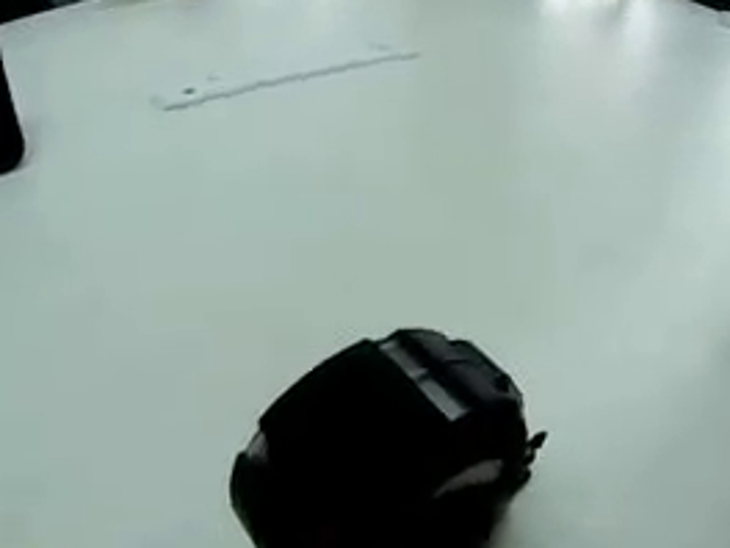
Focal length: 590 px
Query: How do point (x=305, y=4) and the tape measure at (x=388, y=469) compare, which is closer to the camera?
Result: tape measure at (x=388, y=469)
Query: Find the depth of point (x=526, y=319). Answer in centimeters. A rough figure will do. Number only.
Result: 30
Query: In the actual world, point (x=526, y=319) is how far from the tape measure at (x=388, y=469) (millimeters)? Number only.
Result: 186
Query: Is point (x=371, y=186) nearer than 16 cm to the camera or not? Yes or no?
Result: no
